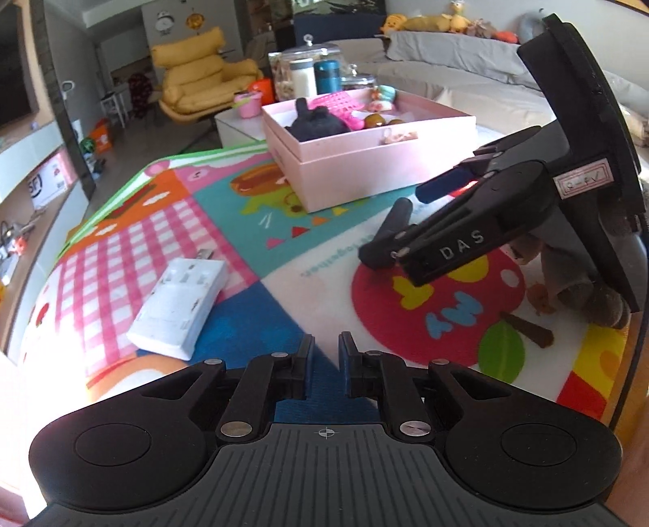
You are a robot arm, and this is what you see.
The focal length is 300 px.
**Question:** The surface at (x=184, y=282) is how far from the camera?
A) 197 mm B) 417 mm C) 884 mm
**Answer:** A

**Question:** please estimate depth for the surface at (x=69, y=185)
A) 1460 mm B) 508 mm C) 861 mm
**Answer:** A

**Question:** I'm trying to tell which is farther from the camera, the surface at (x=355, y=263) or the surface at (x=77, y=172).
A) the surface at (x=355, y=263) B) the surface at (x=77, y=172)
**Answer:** B

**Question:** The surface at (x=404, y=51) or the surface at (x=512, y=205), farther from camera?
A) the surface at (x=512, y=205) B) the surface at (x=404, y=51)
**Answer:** B

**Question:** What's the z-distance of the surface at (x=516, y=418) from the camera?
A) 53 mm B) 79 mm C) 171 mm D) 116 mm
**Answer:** A

